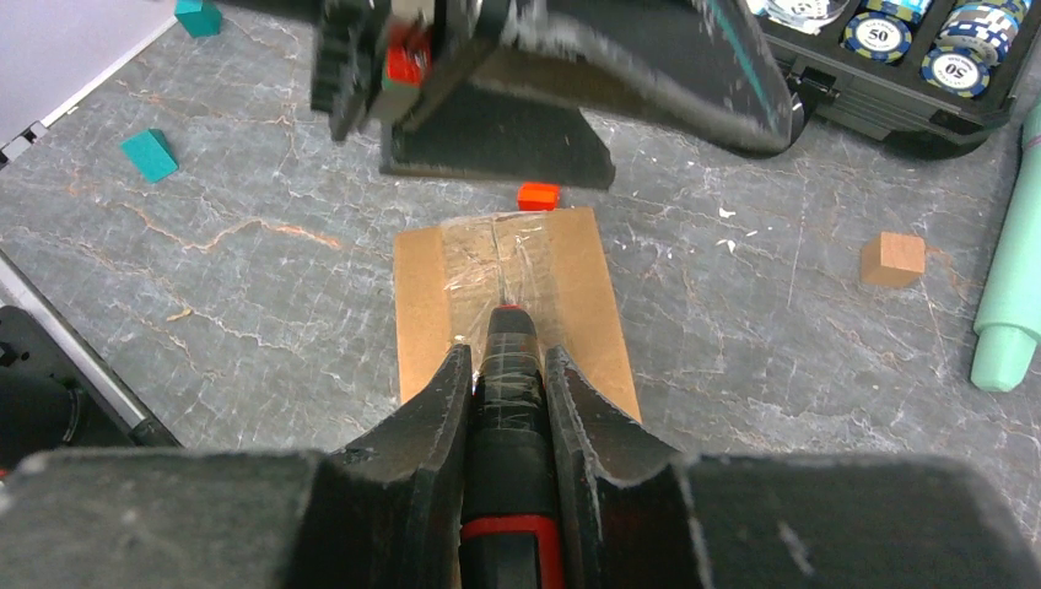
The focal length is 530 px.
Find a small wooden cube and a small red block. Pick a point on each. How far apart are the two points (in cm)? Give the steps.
Small wooden cube: pixel (894, 252), depth: about 32.4 cm
Small red block: pixel (529, 199), depth: about 36.4 cm
Offset in the image plane: about 22.7 cm
Depth offset = 36.4 - 32.4 = 4.0 cm
Straight-line distance = sqrt(offset in the image plane^2 + depth offset^2) = sqrt(22.7^2 + 4.0^2) = 23.0 cm
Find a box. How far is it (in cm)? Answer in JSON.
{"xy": [522, 258], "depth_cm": 23.5}
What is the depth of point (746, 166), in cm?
38.2
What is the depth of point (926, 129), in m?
0.34
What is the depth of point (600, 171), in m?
0.19
